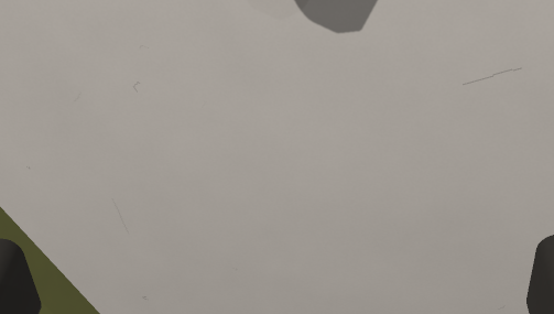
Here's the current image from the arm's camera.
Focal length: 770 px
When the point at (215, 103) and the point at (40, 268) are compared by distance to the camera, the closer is the point at (215, 103).
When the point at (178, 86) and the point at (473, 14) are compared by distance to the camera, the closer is the point at (473, 14).
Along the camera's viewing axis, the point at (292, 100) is twenty-three centimetres out.
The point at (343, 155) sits twenty-four centimetres from the camera.
